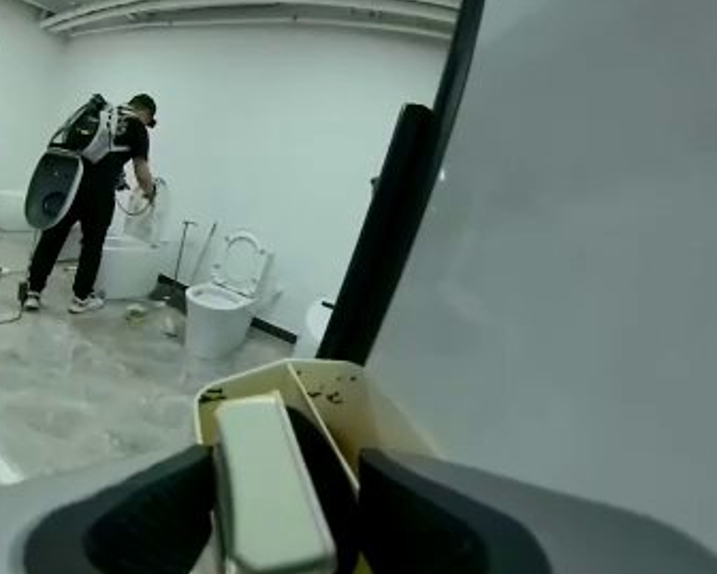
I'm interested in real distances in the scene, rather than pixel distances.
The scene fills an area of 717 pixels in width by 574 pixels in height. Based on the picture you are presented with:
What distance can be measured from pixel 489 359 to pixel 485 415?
0.022 m

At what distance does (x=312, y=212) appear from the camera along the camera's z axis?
234.1cm

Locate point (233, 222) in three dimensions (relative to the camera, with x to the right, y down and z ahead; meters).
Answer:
(-0.994, -0.528, 2.428)

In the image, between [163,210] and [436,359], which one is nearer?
[436,359]

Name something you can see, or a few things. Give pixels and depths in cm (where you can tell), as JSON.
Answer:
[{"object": "whiteboard", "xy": [707, 282]}, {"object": "person", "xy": [84, 205], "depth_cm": 145.2}, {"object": "small cream tray box", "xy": [333, 393]}]

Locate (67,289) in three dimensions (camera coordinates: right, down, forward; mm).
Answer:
(-2201, 14, 1821)

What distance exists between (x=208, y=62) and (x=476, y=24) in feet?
9.992

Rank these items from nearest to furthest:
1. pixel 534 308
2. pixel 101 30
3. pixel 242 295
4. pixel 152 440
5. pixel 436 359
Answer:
pixel 534 308, pixel 436 359, pixel 152 440, pixel 242 295, pixel 101 30

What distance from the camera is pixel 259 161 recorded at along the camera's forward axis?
2.322 meters

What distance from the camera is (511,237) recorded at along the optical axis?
131mm

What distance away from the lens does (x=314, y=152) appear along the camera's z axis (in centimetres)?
226.5

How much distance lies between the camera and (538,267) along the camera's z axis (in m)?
0.119

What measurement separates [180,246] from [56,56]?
321.5cm

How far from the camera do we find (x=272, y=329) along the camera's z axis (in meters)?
2.523

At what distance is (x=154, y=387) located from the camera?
1384 millimetres

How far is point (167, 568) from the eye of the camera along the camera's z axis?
0.192 ft

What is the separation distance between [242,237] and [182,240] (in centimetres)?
87.4

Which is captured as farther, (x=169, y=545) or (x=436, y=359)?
(x=436, y=359)
